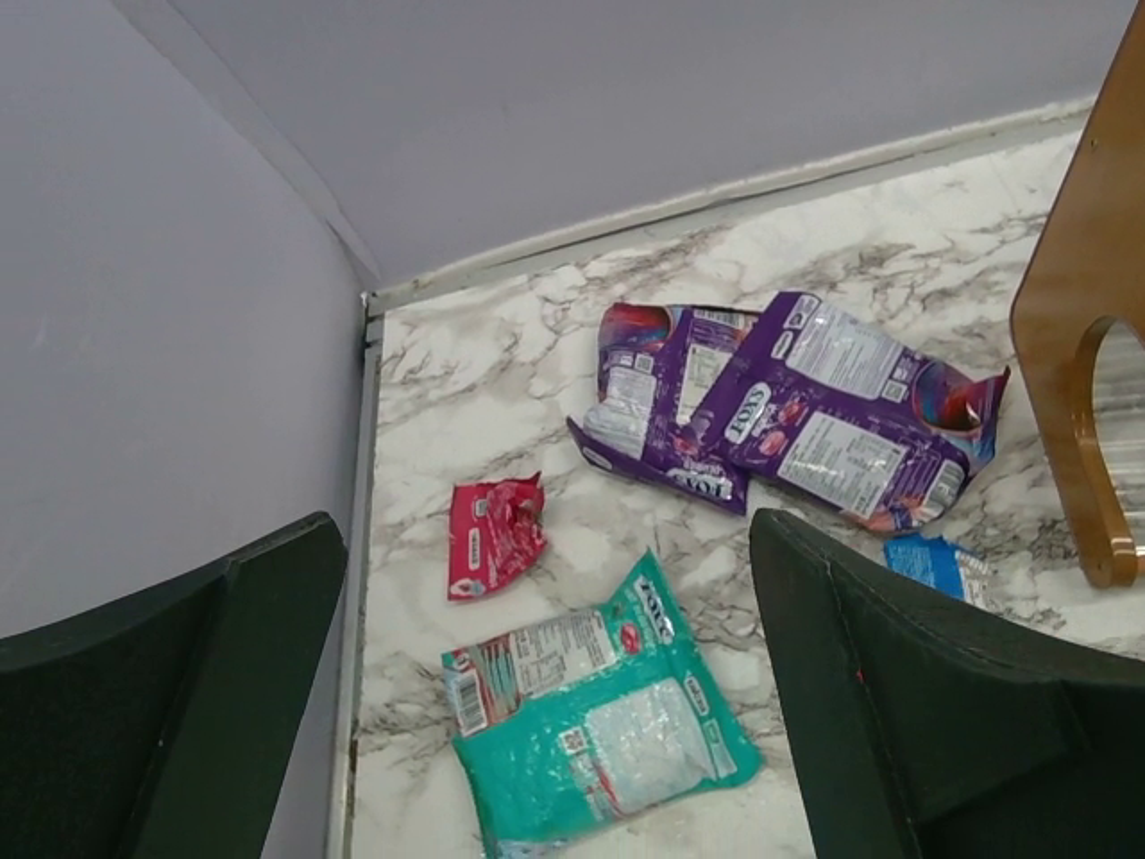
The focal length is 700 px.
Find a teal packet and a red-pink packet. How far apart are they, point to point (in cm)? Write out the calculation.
Teal packet: pixel (594, 716), depth ~ 38.3 cm
Red-pink packet: pixel (494, 518), depth ~ 47.9 cm
Difference in the image plane ~ 11.8 cm
Depth difference = 47.9 - 38.3 = 9.6 cm
Straight-line distance = sqrt(difference in the image plane**2 + depth difference**2) = sqrt(11.8**2 + 9.6**2) = 15.2 cm
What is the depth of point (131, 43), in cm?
42.9
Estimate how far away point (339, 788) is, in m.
0.450
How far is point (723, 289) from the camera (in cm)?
54.5
